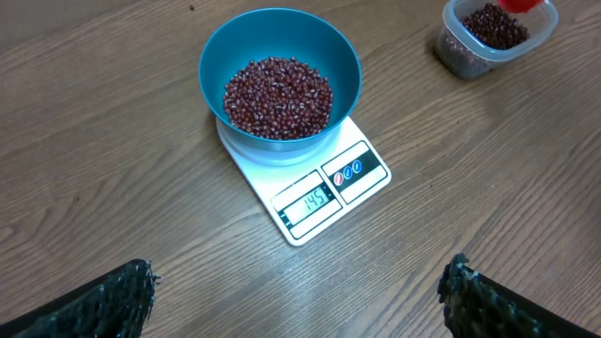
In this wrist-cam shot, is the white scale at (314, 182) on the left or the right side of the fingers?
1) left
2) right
2
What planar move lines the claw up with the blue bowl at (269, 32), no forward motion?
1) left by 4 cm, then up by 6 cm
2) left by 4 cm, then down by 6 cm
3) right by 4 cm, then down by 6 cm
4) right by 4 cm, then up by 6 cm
1
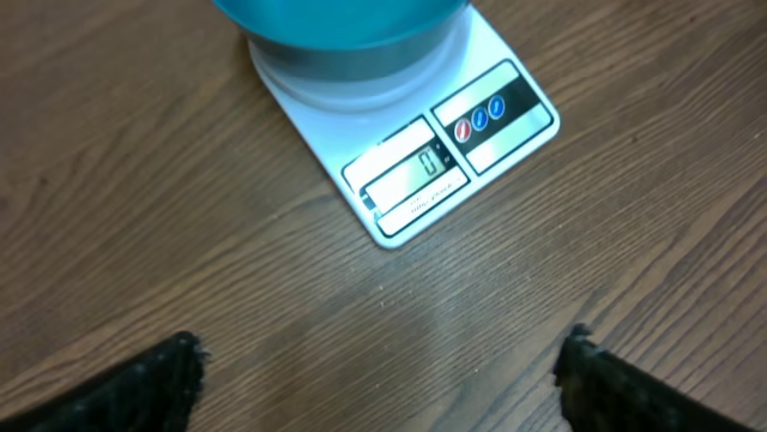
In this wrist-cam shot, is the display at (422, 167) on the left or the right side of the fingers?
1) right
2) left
1
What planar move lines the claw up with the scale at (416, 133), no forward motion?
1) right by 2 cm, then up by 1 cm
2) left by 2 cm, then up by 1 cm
1
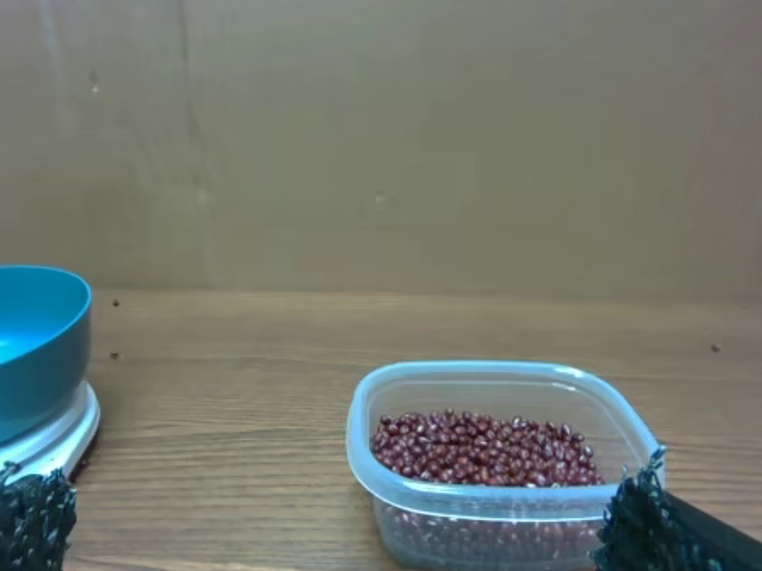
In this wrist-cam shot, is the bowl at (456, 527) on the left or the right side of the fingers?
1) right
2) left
1
